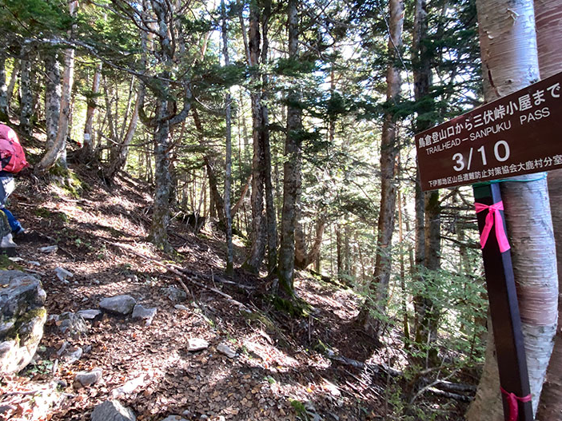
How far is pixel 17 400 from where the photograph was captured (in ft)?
8.92

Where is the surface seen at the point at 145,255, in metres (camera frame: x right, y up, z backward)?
(-2.98, -0.94, -6.69)

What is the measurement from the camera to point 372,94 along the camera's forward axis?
9.91 meters

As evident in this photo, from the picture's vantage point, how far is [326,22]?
27.5ft

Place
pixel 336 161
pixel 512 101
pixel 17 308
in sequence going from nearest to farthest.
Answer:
pixel 512 101 → pixel 17 308 → pixel 336 161

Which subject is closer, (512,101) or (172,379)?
(512,101)

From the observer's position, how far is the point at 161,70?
239 inches

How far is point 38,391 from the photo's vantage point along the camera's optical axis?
2.87 m

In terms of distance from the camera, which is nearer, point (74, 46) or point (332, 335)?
point (74, 46)

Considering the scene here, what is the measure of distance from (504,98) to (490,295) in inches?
47.3

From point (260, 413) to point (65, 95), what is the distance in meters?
7.89

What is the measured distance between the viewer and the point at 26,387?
2.88 metres

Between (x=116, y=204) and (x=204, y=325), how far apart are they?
6.42 meters

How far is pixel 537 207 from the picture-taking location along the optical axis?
7.28ft

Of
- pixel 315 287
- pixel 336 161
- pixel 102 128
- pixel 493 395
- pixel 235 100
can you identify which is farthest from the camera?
pixel 102 128

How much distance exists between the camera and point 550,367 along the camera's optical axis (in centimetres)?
264

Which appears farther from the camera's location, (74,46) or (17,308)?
(74,46)

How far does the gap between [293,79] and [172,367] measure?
5597mm

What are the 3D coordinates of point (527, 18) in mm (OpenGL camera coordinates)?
(1616, 1294, -2246)

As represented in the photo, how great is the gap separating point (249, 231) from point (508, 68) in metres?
12.3

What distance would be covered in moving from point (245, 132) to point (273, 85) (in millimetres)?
7633

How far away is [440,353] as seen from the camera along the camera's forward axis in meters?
5.42

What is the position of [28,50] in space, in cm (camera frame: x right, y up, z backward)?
(-461, 291, -504)
